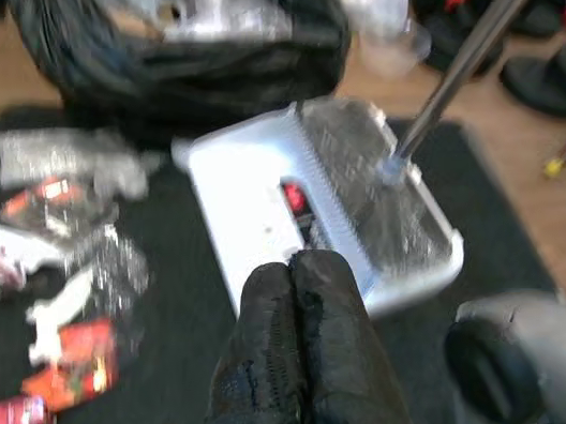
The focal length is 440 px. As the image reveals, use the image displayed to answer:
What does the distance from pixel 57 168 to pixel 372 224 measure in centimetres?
49.1

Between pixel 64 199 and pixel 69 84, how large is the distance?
17.3 centimetres

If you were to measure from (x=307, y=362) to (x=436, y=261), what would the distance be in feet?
1.412

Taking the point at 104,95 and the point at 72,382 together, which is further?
the point at 104,95

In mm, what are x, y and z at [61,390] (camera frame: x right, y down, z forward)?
(-253, 204, 491)

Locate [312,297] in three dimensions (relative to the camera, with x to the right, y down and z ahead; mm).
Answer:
(5, 15, 78)

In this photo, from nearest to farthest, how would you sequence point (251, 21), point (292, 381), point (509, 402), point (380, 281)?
1. point (292, 381)
2. point (509, 402)
3. point (380, 281)
4. point (251, 21)

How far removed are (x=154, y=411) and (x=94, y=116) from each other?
470mm

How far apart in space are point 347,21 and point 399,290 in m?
0.466

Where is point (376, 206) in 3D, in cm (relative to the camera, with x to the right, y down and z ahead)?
(10.4, -0.7, 49.2)

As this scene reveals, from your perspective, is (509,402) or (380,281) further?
(380,281)

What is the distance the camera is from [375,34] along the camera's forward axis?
1.050m

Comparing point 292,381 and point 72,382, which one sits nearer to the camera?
point 292,381

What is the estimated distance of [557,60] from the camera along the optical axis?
3.400 ft

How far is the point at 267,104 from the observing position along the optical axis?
2.301 ft

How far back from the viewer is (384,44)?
1.047 m

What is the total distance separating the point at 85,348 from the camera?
52.5 cm

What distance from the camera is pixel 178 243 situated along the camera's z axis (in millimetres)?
644

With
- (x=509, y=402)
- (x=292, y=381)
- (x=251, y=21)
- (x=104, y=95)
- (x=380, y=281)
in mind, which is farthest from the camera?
(x=251, y=21)

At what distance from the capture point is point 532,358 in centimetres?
34.5

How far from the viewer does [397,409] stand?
0.064m

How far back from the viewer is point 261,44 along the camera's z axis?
0.639 meters
